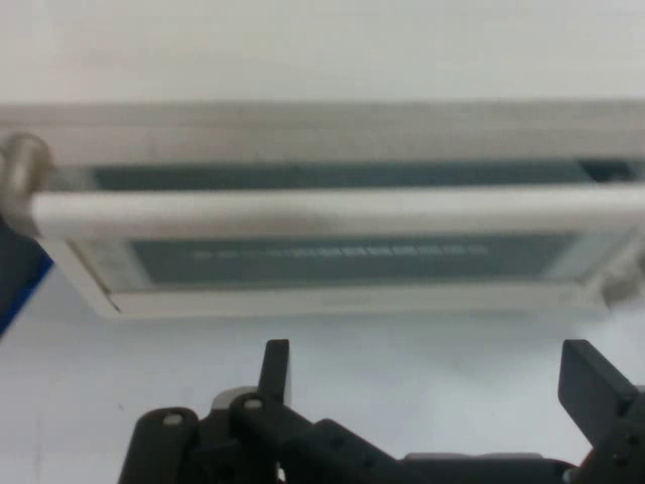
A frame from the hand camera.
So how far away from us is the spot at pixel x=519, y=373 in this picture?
495mm
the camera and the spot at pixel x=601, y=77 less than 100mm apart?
no
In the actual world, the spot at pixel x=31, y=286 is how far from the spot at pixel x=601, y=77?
520mm
